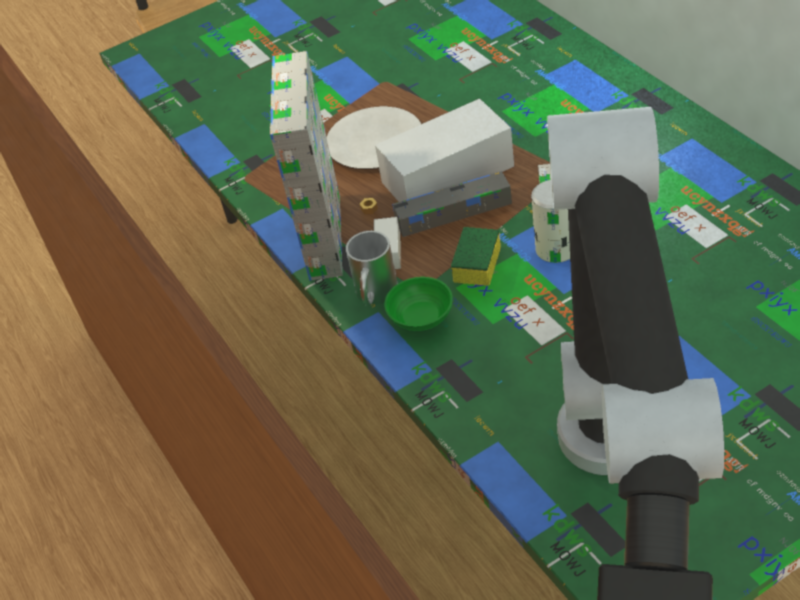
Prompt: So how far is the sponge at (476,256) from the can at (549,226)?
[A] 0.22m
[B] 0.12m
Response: [B] 0.12m

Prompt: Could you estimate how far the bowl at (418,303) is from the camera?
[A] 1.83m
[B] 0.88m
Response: [A] 1.83m

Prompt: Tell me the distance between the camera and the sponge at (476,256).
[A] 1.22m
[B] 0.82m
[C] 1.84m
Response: [C] 1.84m

